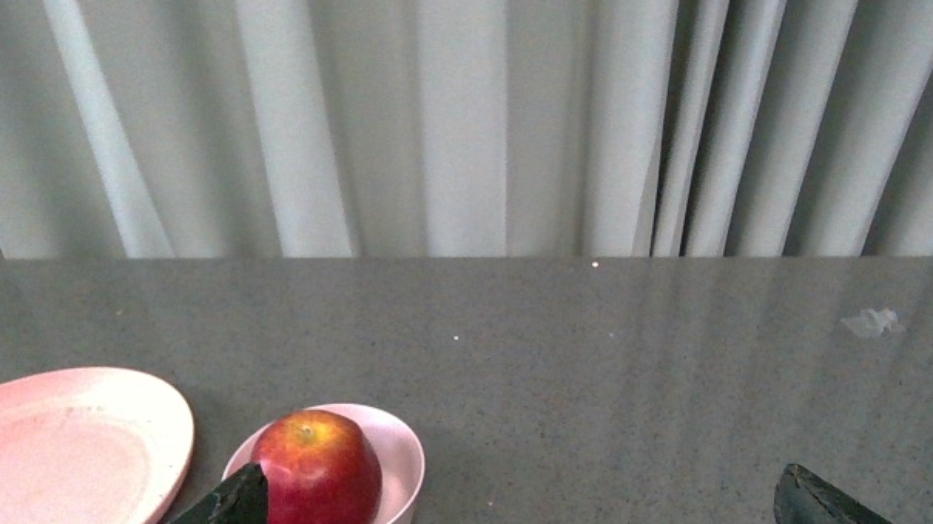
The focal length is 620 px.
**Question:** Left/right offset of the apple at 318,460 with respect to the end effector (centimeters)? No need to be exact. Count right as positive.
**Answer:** -9

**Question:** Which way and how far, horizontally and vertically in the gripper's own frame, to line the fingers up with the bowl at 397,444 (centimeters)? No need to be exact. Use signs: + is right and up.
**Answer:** -6, -19

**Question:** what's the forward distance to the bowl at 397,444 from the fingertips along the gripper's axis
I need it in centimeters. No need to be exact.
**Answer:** 24

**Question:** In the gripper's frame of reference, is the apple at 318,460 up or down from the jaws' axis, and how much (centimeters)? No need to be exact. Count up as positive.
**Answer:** -15

